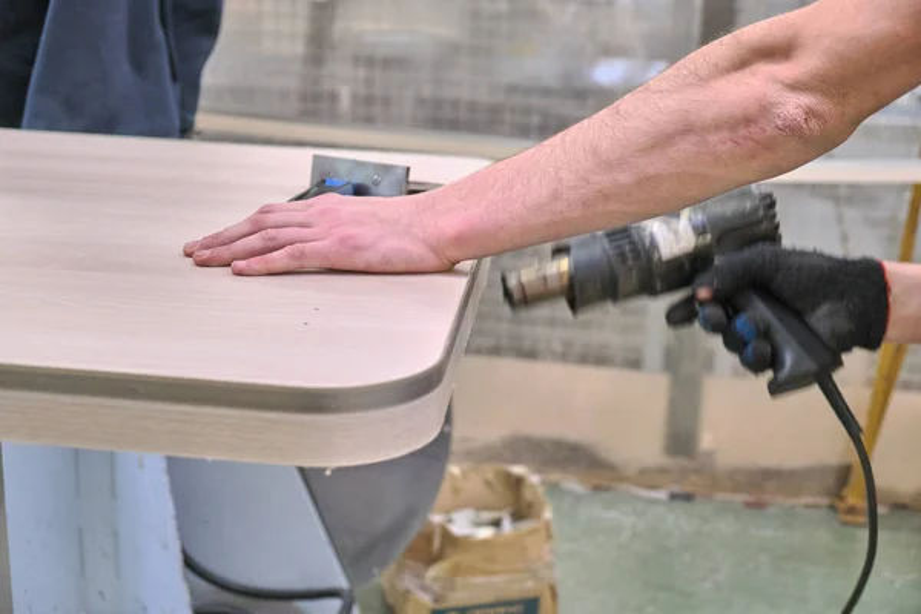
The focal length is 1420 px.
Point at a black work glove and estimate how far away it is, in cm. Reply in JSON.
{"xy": [795, 286], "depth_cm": 121.3}
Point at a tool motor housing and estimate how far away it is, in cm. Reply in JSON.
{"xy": [647, 252], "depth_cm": 112.5}
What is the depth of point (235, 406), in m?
0.850
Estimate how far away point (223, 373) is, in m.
0.854
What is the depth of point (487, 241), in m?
1.097
